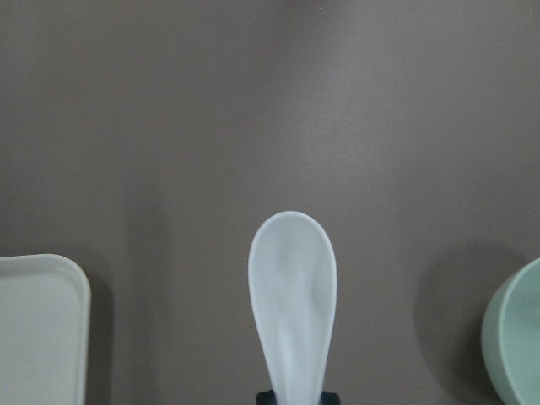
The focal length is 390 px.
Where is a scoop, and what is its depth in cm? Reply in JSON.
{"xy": [291, 265], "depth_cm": 19.9}
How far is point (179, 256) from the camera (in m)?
0.306
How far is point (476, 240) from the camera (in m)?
0.337
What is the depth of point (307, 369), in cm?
16.2
